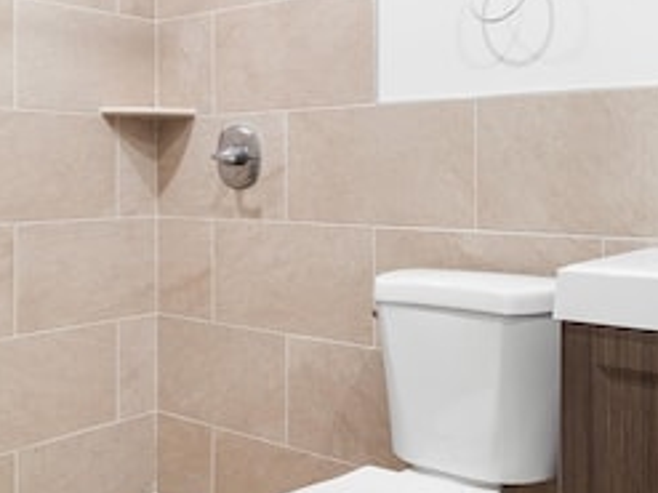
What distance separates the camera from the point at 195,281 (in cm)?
252

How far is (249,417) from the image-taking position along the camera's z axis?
2.39 m

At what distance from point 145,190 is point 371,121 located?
878 millimetres

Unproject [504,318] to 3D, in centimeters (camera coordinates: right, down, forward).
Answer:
(34, 14, 155)

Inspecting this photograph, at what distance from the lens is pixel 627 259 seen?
4.76 feet

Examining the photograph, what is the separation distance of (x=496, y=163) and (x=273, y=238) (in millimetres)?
723

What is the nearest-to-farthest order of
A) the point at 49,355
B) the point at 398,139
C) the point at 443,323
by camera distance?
the point at 443,323, the point at 398,139, the point at 49,355

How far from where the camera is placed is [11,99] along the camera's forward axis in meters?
2.27

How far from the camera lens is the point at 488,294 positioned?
5.12 ft

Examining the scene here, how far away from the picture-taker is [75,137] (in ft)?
7.93

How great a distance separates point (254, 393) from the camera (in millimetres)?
2371

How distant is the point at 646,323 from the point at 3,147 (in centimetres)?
174

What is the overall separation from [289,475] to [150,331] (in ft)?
2.16

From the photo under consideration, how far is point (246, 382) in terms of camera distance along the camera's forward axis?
239 centimetres

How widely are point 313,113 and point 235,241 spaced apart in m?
0.46

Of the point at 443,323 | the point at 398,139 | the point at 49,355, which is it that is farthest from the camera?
the point at 49,355

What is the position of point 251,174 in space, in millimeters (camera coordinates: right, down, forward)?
(-208, -206, 2326)

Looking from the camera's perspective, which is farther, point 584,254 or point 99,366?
point 99,366

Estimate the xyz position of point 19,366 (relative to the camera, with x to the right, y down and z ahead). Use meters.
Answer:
(-0.82, 0.31, 2.34)

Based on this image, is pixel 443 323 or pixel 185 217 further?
pixel 185 217

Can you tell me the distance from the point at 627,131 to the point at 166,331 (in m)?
1.56

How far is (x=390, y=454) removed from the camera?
6.75 ft

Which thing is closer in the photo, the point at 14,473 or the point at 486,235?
the point at 486,235
